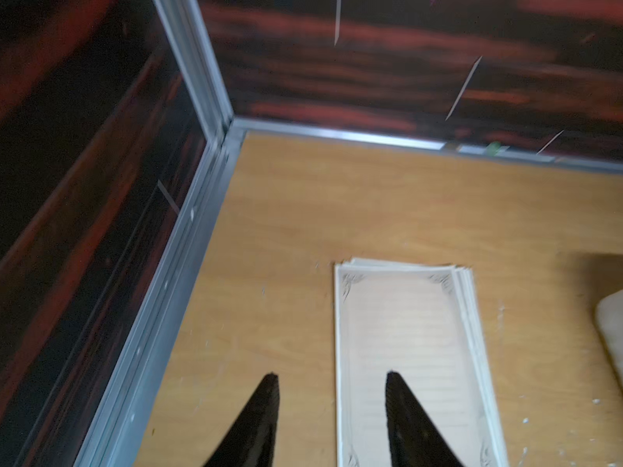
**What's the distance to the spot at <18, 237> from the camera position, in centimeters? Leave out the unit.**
24

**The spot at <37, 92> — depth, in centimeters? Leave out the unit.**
24

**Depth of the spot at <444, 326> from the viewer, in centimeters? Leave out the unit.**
35

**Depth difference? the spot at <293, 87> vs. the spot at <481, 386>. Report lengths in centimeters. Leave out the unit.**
14

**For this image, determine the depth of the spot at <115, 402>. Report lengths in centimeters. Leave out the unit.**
32

